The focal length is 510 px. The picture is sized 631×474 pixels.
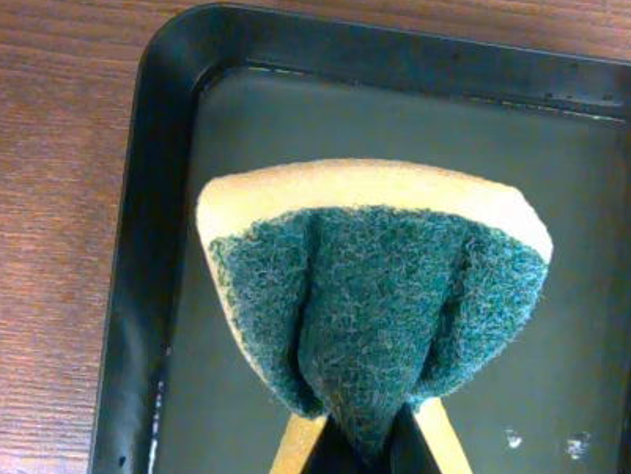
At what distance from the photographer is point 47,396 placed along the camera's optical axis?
0.666 feet

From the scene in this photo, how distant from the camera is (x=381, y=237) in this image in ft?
0.233

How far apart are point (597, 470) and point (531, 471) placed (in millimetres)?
26

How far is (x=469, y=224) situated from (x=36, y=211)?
0.184 meters

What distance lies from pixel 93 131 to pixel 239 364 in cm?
10.4

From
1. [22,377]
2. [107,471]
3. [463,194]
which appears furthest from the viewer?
[22,377]

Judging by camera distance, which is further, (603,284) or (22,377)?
(22,377)

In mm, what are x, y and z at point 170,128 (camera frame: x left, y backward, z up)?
(48, -179, 36)

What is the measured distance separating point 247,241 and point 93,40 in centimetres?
17.0

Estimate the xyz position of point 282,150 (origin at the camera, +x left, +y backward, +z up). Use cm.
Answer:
(1.2, -19.3, 3.2)

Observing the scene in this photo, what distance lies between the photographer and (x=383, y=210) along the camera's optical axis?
7.0cm

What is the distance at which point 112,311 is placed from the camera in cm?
15.7

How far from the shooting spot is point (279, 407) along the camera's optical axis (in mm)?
191

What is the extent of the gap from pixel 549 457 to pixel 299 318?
0.513 ft

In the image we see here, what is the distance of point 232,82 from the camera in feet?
0.639

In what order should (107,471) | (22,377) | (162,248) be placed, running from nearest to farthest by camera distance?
(107,471)
(162,248)
(22,377)

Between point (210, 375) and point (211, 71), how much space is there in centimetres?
11.1

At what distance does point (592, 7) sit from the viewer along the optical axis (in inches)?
7.46

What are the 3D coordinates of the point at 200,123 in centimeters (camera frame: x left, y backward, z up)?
(4.2, -19.5, 4.2)

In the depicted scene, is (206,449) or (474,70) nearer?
(474,70)

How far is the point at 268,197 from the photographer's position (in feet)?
0.239

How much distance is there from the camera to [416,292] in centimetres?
7.4
